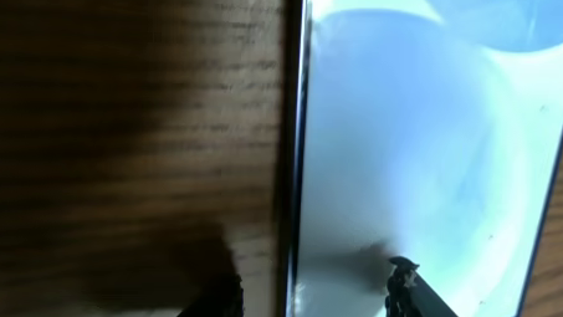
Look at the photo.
How far is it from the spot at pixel (189,241) over to the spot at pixel (261,252) (centimeters)? Digits only.
1.7
In this photo, does the spot at pixel (407,199) lie less than 4 cm from the point the shot was taken from? True or false?
False
Tell me the distance from the camera to the spot at pixel (189,241). Give it in centimeters. Digits only.
9.1
depth from camera for the spot at pixel (400,30)
Give it in centimeters. Digits only.
8.0
Estimate how far from the lens the spot at pixel (261,252) is. Give it in centimeters. Digits only.
9.7
